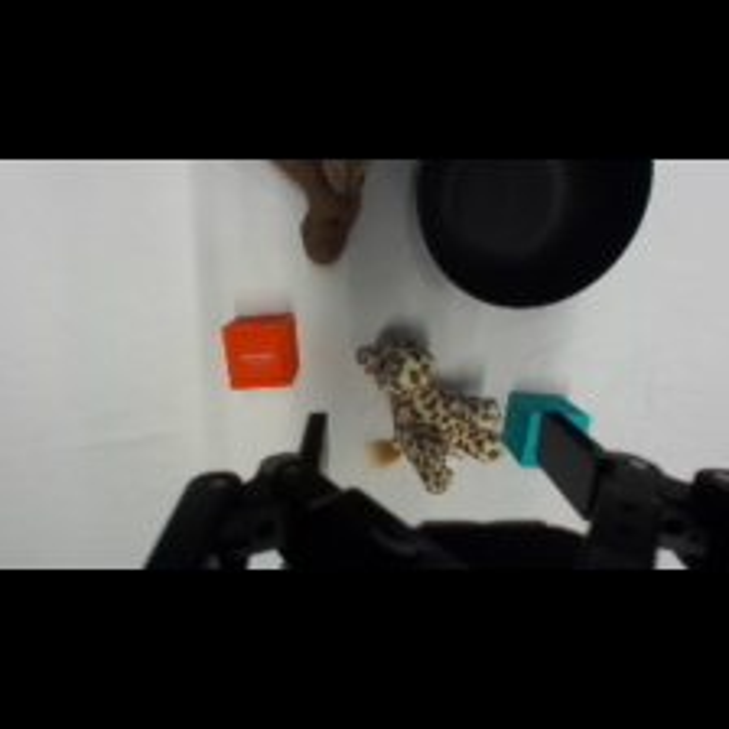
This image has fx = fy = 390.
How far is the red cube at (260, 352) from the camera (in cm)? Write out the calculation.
Actual size ≈ 5.9 cm
Endpoints: (257, 318), (264, 386)
Size in the image = √((264 - 257)² + (386 - 318)²) = 68 px
Distance = focal length · actual size / size in the image = 390 · 5.9 / 68 = 33.8 cm
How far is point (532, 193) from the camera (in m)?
0.351
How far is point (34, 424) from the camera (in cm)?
40.9
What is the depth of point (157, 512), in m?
0.441
